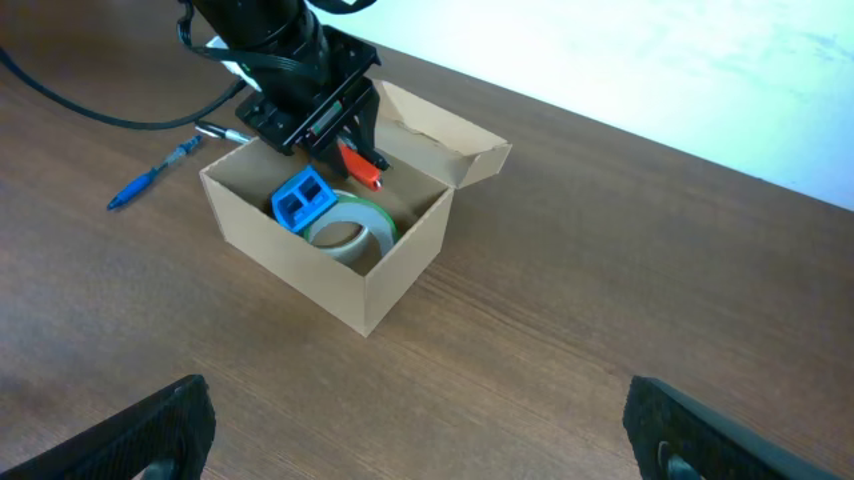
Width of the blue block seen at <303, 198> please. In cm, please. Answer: Roughly 5.4 centimeters
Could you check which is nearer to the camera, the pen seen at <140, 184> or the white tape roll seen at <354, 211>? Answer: The white tape roll
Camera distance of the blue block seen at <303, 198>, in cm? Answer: Roughly 39.8 centimeters
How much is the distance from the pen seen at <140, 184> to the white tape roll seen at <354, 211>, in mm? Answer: Roughly 270 millimeters
